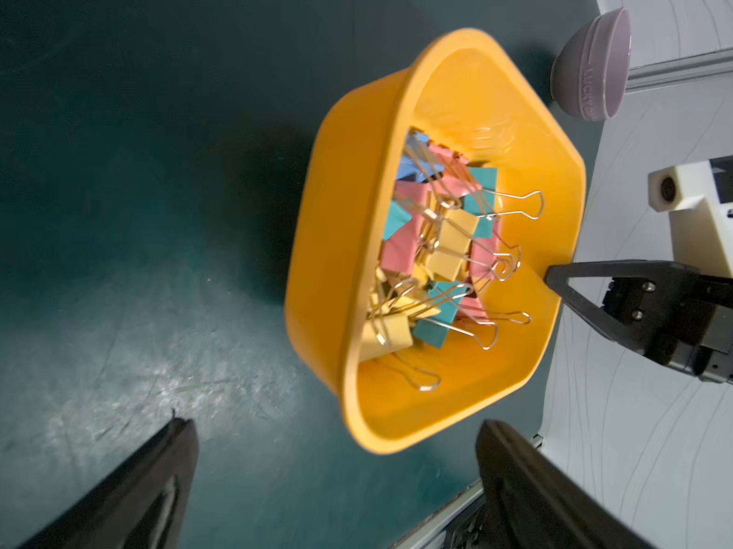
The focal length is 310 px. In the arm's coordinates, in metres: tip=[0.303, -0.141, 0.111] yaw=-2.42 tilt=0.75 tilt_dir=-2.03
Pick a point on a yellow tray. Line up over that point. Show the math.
Yellow tray: pixel (461, 95)
Where the gripper would land: (218, 333)
Error right in the picture ≈ 0.102 m
Error up in the picture ≈ 0.113 m
Picture right, in the arm's axes = (cos(yaw), sin(yaw)) = (cos(-2.42), sin(-2.42)) = (-0.751, -0.661)
Picture up, in the arm's axes = (-sin(yaw), cos(yaw)) = (0.661, -0.751)
Move = error right * picture right + error up * picture up = 0.102 * (-0.751, -0.661) + 0.113 * (0.661, -0.751) = (-0.002, -0.152) m
New position = tip + move = (0.303, -0.141) + (-0.002, -0.152) = (0.301, -0.293) m
Length of the move = sqrt((-0.002)^2 + (-0.152)^2) = 0.152 m
Lined up before the move (within 0.02 m)? 0.152 >= 0.02, so no
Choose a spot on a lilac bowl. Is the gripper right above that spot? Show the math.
Lilac bowl: pixel (588, 76)
Where the gripper would land: (218, 333)
Error right in the picture ≈ 0.405 m
Error up in the picture ≈ 0.186 m
Picture right, in the arm's axes = (cos(yaw), sin(yaw)) = (cos(-2.42), sin(-2.42)) = (-0.751, -0.661)
Picture up, in the arm's axes = (-sin(yaw), cos(yaw)) = (0.661, -0.751)
Move = error right * picture right + error up * picture up = 0.405 * (-0.751, -0.661) + 0.186 * (0.661, -0.751) = (-0.181, -0.407) m
New position = tip + move = (0.303, -0.141) + (-0.181, -0.407) = (0.122, -0.548) m
Length of the move = sqrt((-0.181)^2 + (-0.407)^2) = 0.445 m
Lined up (within 0.02 m)? 0.445 >= 0.02, so no
